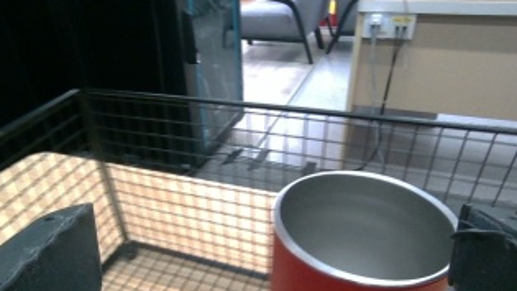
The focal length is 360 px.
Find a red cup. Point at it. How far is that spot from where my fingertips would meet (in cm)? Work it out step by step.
Where the fingertips would meet: pixel (272, 213), depth ≈ 11.2 cm
Red cup: pixel (363, 229), depth ≈ 20.9 cm
Ahead = object depth - fingertip depth = 20.9 - 11.2 = 9.7 cm
Right of the fingertips ≈ 6.1 cm
Down from the fingertips ≈ 1.5 cm
Straight-line distance = √(ahead² + right² + down²) = √(9.7² + 6.1² + 1.5²) = 11.6 cm
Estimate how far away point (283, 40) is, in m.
3.051
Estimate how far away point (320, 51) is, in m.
3.282
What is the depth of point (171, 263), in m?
0.339
